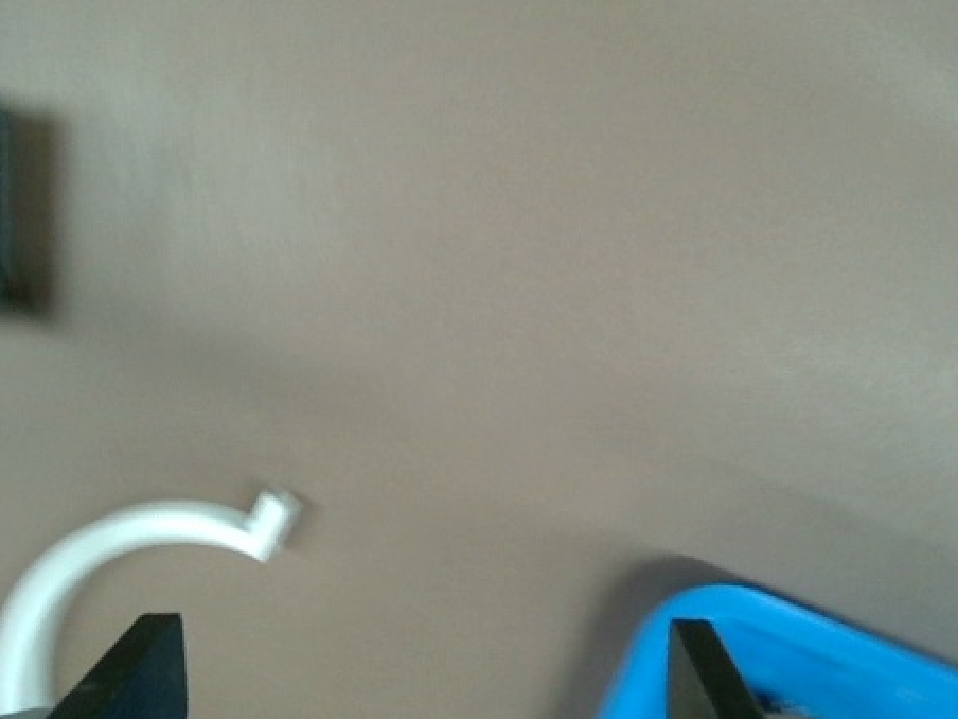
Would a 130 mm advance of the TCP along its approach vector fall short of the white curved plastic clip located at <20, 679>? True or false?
true

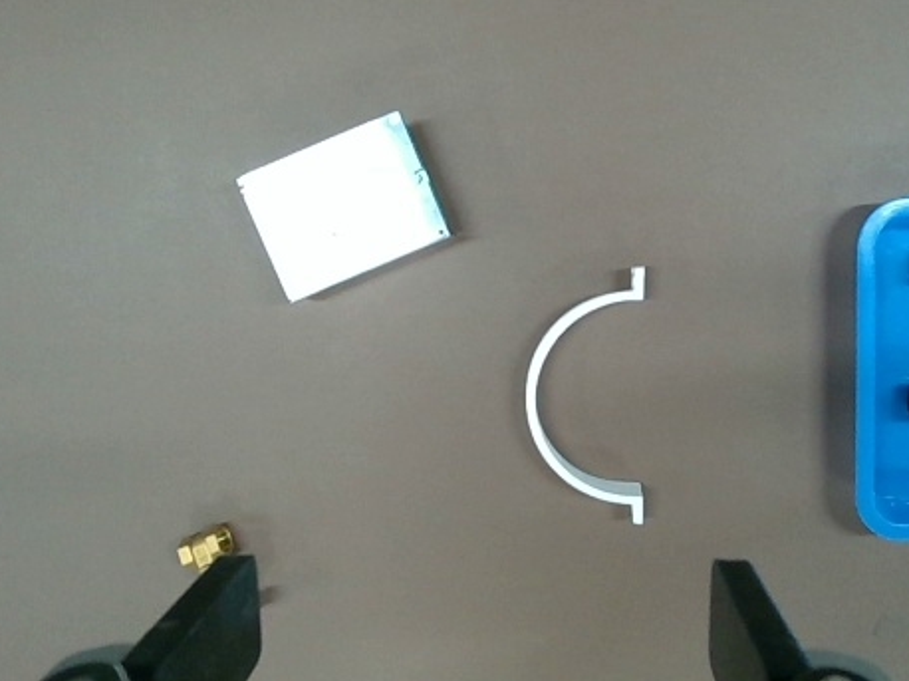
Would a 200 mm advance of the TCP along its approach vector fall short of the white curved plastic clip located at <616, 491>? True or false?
true

